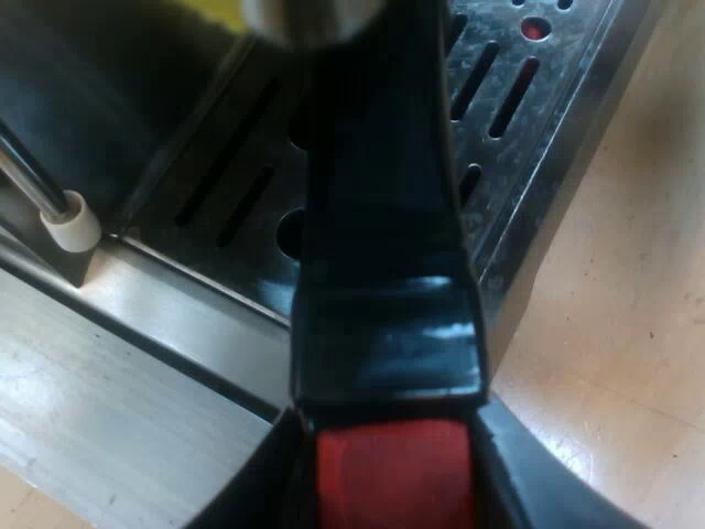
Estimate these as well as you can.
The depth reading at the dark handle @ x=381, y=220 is 96 millimetres.
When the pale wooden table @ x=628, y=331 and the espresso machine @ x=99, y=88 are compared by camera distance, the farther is the pale wooden table.
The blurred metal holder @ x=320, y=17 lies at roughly 110 millimetres from the camera.
